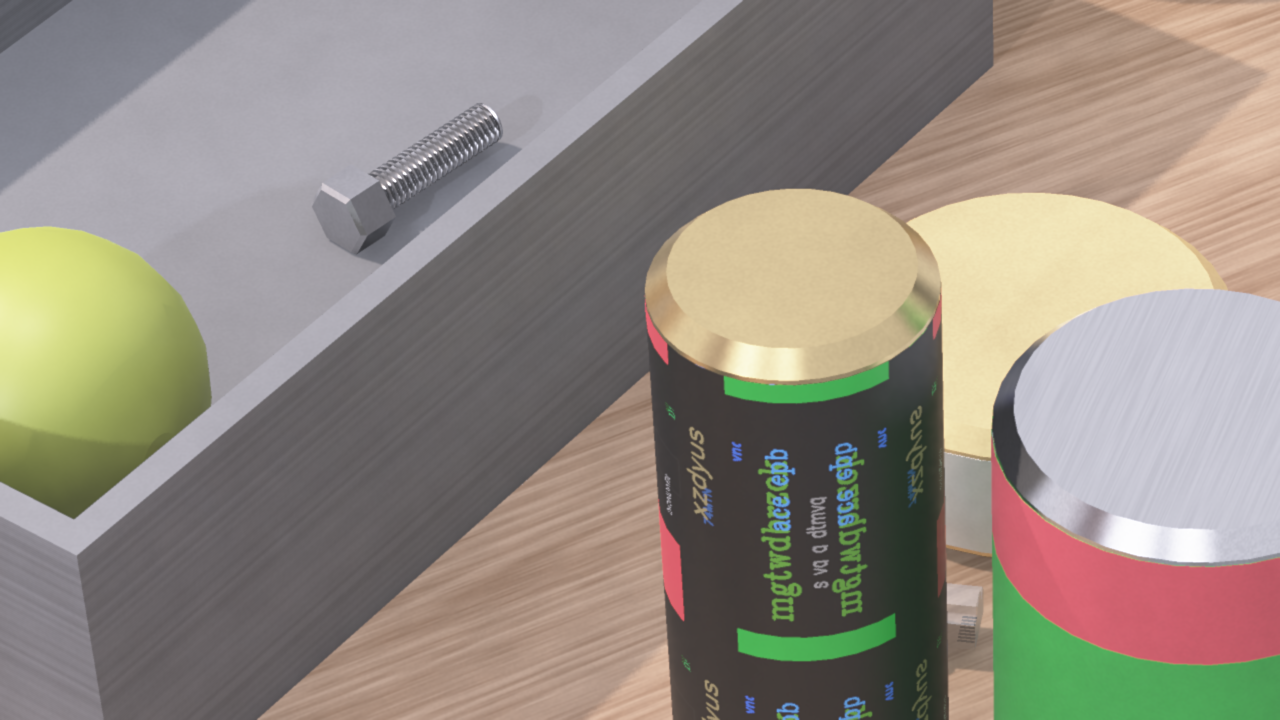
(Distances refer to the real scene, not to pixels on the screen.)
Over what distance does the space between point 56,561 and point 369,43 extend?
0.262 meters

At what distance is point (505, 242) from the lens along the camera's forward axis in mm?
1041

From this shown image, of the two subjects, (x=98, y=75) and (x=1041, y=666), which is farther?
(x=98, y=75)

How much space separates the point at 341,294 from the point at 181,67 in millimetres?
94

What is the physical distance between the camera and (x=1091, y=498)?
0.905 metres

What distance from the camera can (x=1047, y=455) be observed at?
91.4 centimetres

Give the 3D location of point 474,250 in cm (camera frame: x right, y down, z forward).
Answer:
(-3.3, -2.2, 103.2)

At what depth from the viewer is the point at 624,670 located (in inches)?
40.82

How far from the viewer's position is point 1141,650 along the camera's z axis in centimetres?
91.3

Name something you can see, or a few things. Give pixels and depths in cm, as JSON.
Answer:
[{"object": "bolt", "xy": [376, 194], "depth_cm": 113.2}]

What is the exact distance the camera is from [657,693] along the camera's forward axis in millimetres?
1031

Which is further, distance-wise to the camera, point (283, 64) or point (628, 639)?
point (283, 64)

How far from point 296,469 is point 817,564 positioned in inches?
5.02

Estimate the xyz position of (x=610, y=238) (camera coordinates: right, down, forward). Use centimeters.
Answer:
(-0.6, -2.5, 107.4)

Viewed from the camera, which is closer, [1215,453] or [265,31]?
[1215,453]

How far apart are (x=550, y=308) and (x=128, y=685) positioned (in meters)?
0.132

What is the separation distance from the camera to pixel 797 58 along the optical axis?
110.9cm

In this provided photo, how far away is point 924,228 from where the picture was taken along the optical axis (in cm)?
108.4
